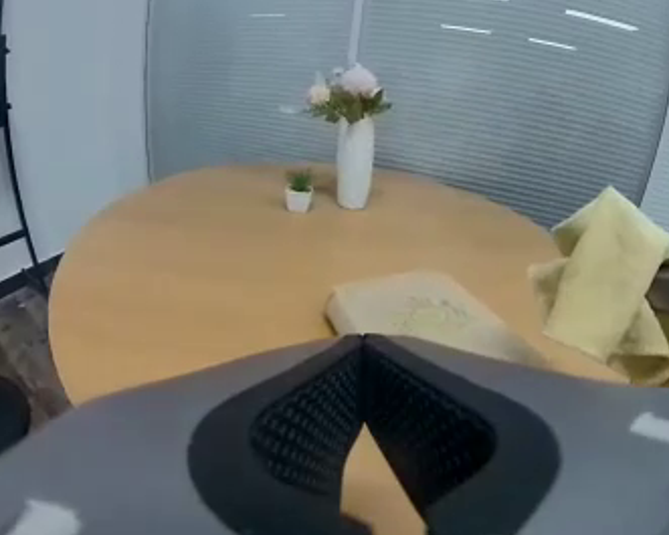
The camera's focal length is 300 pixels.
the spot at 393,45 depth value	802 mm
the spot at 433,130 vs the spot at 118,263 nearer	the spot at 118,263
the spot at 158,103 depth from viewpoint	1249 mm
